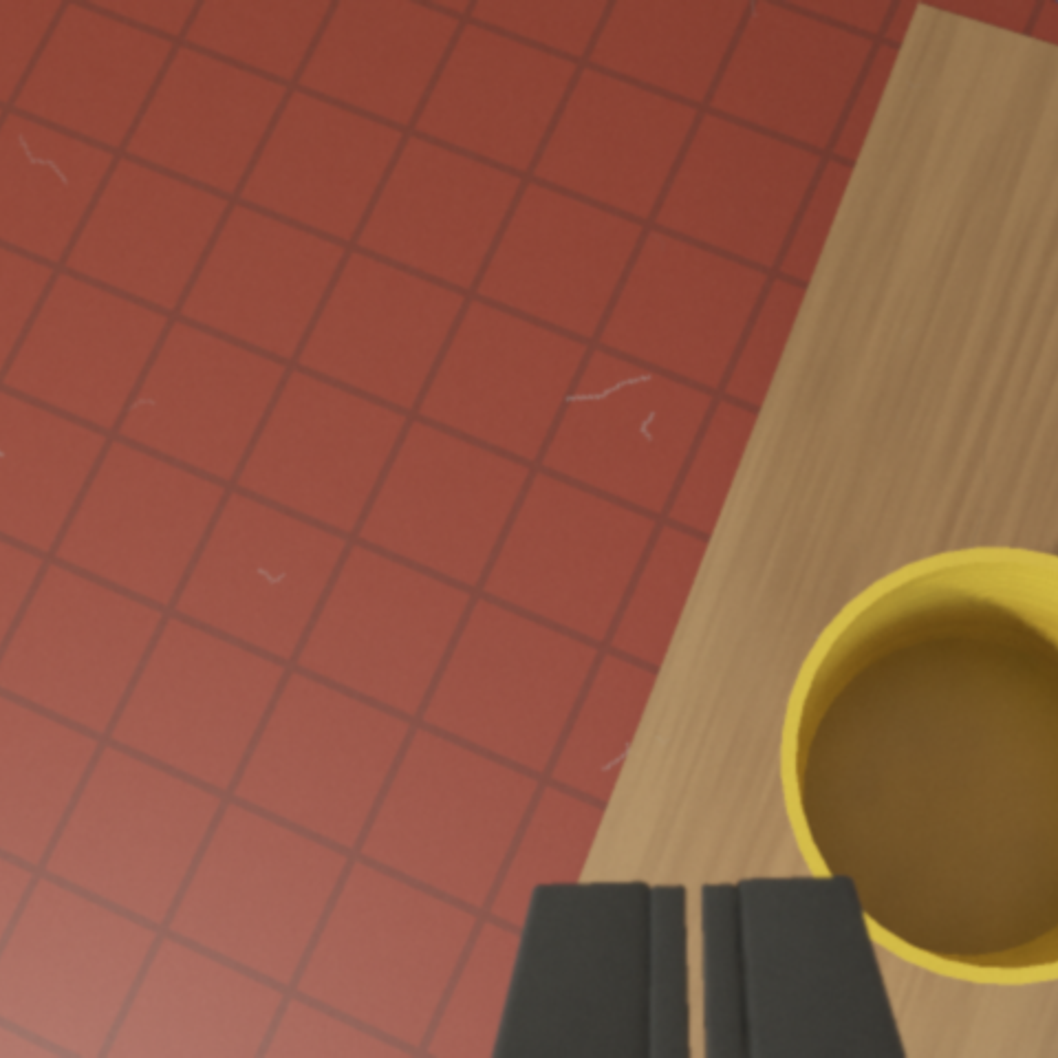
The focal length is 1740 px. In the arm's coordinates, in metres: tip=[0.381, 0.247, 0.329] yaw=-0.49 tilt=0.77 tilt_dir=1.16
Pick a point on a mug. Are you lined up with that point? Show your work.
Mug: at (1012, 761)
Going straight down, the gripper lands at: (793, 922)
Gap right in the image ≈ 0.059 m
Gap up in the image ≈ 0.040 m
Image right, in the arm's axes = (cos(yaw), sin(yaw)) = (cos(-0.49), sin(-0.49)) = (0.882, -0.471)
Image up, in the arm's axes = (-sin(yaw), cos(yaw)) = (0.471, 0.882)
Move = gap right · image right + gap up · image up = 0.059 · (0.882, -0.471) + 0.040 · (0.471, 0.882) = (0.071, 0.007) m
Goal = tip + move = (0.381, 0.247) + (0.071, 0.007) = (0.452, 0.254) m
Length of the move = √(0.071² + 0.007²) = 0.071 m
Lined up (within 0.02 m)? 0.071 ≥ 0.02, so no
